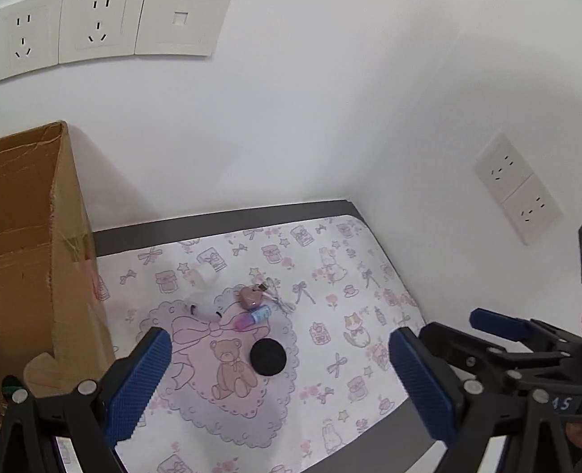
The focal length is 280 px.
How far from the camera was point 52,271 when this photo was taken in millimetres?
127

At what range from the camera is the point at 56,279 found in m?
0.132

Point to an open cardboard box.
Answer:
(5, 268)

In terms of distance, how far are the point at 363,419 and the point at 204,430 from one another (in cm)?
24.2

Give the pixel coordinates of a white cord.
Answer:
(283,304)

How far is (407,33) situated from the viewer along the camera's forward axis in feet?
1.047

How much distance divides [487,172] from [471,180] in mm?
37

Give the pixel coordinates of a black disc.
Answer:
(268, 357)

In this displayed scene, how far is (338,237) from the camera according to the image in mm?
577

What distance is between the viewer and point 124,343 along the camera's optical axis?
30.3 centimetres

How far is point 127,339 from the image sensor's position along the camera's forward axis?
309 millimetres

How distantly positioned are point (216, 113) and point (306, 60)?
5.48 inches

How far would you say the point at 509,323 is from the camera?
17.1 centimetres

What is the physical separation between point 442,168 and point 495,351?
43.6cm

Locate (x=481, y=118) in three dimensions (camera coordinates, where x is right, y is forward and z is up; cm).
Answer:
(32.7, 36.0, 20.6)

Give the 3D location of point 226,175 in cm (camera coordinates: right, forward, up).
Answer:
(-10.4, 43.4, 10.1)

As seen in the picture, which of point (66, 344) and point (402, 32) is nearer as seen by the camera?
point (66, 344)

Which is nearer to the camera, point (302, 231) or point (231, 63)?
point (231, 63)

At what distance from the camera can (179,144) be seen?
1.125 feet

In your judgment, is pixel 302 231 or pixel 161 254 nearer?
pixel 161 254

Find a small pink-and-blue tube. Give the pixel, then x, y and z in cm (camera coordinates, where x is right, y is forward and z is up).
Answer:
[254,316], at (-5.3, 38.4, -11.5)
